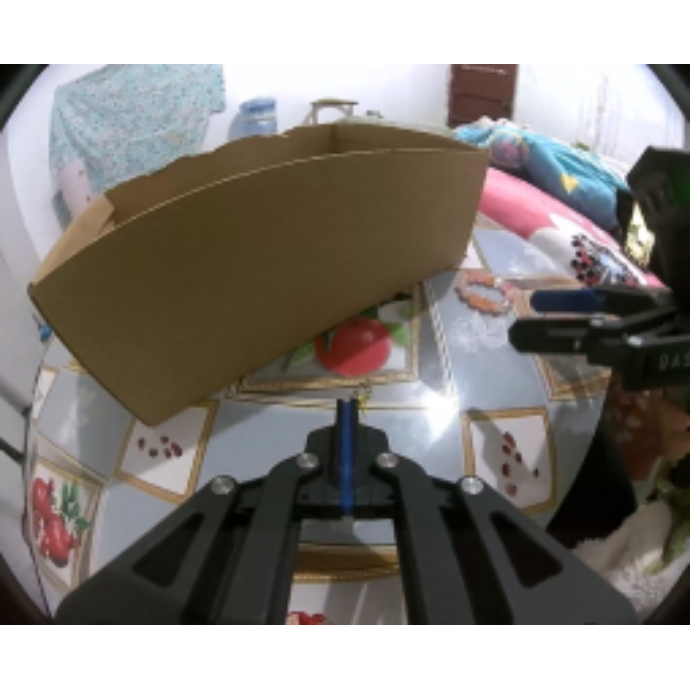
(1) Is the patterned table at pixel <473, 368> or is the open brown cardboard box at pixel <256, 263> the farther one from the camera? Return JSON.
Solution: {"value": "patterned table"}
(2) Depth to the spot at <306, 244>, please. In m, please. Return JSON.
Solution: {"value_m": 0.123}
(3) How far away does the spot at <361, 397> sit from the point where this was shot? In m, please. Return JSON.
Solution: {"value_m": 0.151}
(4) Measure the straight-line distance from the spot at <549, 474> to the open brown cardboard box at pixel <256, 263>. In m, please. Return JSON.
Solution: {"value_m": 0.195}
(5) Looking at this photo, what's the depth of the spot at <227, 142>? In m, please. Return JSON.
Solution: {"value_m": 1.409}
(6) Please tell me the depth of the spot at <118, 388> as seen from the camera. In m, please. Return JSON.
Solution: {"value_m": 0.103}
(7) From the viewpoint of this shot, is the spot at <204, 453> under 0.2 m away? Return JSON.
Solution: {"value": true}
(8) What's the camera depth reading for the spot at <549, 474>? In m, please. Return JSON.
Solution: {"value_m": 0.112}
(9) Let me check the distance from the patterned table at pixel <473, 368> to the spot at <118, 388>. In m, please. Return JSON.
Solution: {"value_m": 0.208}
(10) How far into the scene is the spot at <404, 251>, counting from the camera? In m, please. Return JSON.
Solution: {"value_m": 0.174}
